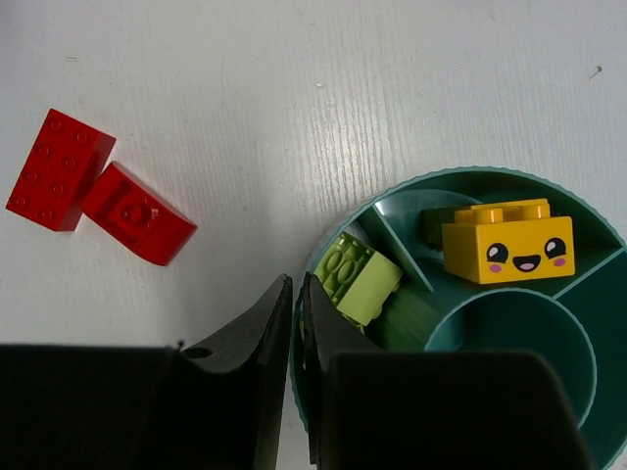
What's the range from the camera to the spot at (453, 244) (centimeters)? 14.3
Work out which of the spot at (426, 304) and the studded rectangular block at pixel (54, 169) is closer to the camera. spot at (426, 304)
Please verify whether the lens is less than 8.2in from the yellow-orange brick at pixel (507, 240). Yes.
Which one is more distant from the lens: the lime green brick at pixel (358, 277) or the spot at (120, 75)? spot at (120, 75)
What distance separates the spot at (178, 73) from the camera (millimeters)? 234
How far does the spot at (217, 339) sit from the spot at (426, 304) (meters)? 0.087
